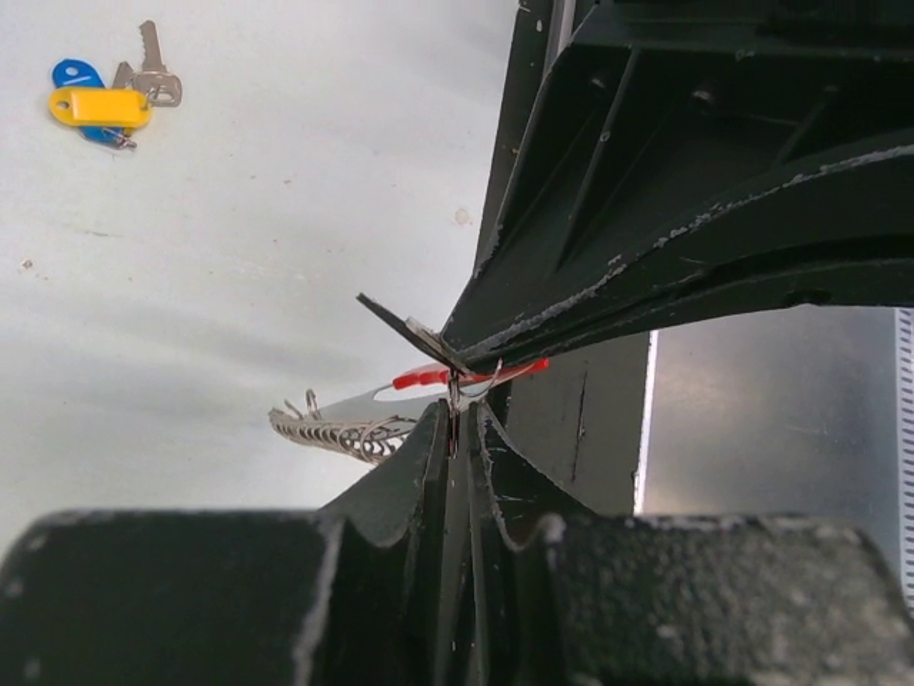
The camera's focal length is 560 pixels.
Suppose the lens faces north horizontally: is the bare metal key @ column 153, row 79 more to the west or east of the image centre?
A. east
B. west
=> B
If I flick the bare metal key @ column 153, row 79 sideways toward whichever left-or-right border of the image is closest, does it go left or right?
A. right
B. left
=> B
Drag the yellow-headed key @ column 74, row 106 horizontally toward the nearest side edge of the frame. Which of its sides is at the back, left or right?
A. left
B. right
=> B
